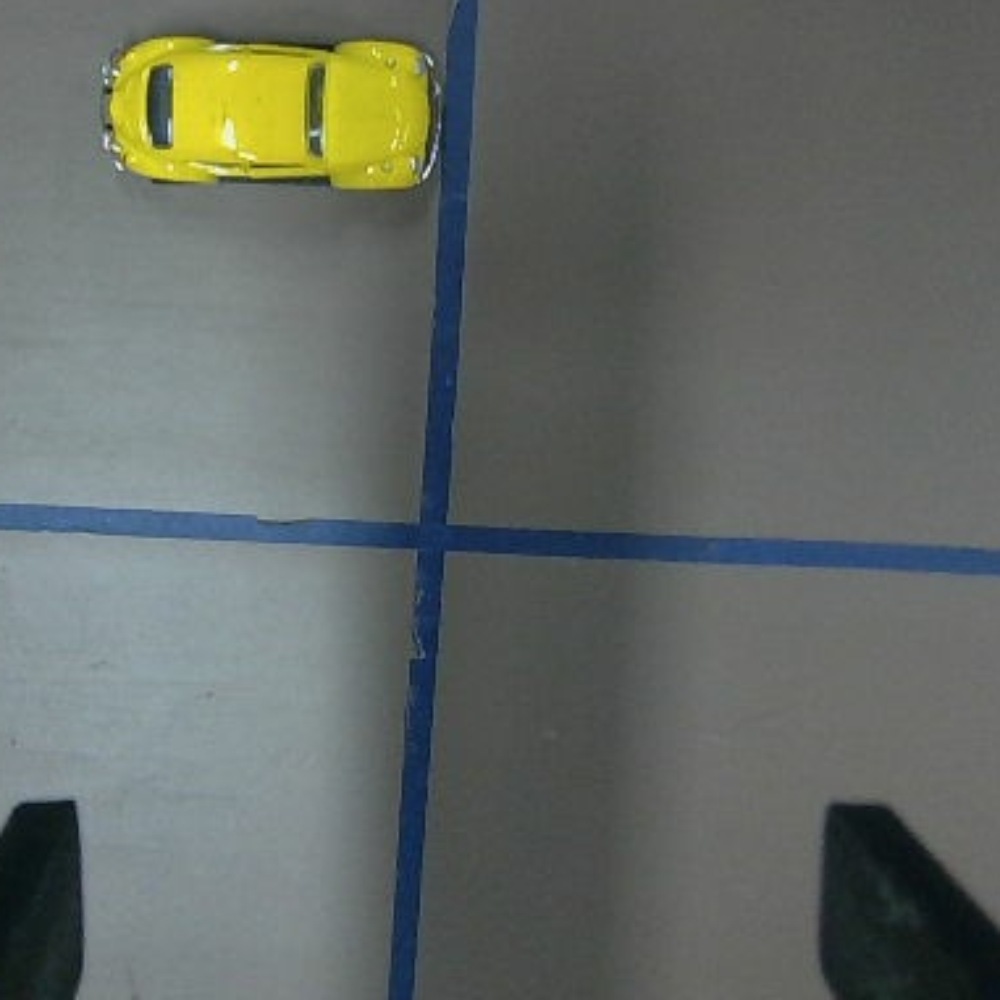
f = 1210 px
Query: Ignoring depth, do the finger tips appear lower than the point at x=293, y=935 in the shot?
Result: no
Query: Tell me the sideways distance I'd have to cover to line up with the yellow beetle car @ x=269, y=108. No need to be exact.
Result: left 4 centimeters
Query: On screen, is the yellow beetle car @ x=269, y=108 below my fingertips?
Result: no
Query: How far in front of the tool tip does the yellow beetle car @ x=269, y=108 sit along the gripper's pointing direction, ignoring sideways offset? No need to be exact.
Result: approx. 24 centimeters
